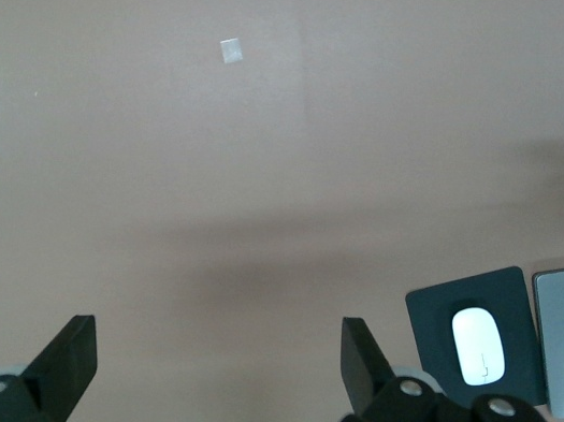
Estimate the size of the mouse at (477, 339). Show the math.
True size ≈ 11.0 cm
Edge pixels: (470, 307), (487, 384)
Size in the image = √((487 - 470)² + (384 - 307)²) = 79 px
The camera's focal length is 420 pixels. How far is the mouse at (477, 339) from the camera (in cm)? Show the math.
Depth = focal length · true size / size in the image = 420 · 11.0 / 79 = 58.5 cm
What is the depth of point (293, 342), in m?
0.59
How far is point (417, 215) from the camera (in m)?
0.56
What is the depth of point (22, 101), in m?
0.58
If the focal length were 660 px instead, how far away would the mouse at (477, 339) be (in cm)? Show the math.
Depth = focal length · true size / size in the image = 660 · 11.0 / 79 = 91.9 cm
